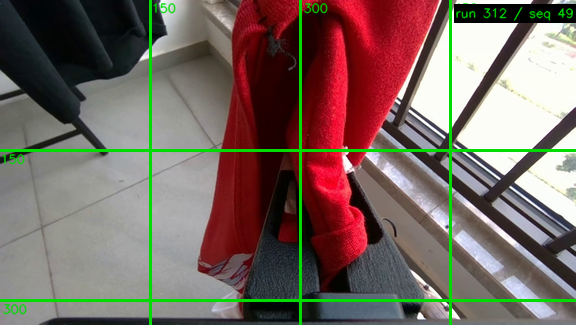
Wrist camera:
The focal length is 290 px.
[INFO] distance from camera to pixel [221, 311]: 20.4 inches
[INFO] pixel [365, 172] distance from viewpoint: 32.1 inches
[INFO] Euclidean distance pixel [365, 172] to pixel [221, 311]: 19.9 inches
